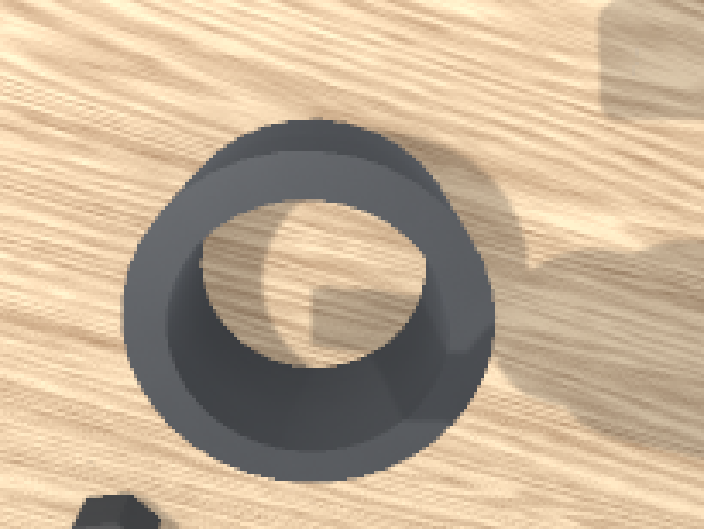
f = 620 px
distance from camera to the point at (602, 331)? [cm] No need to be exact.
22 cm.
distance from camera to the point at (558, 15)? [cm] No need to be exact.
18 cm.
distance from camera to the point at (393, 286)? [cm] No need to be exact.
21 cm.
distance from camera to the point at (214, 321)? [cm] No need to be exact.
21 cm.
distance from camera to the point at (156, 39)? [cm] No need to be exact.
18 cm.
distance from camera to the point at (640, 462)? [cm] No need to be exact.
24 cm.
